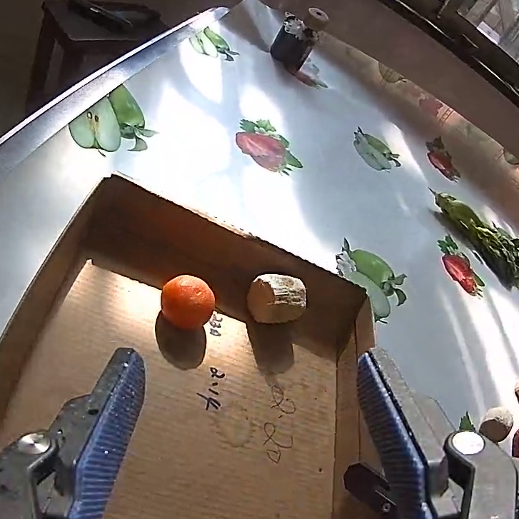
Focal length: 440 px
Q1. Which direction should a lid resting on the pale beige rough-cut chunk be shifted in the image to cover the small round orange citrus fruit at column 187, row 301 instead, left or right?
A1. left

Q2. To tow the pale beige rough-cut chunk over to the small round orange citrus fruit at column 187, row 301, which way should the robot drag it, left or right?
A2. left

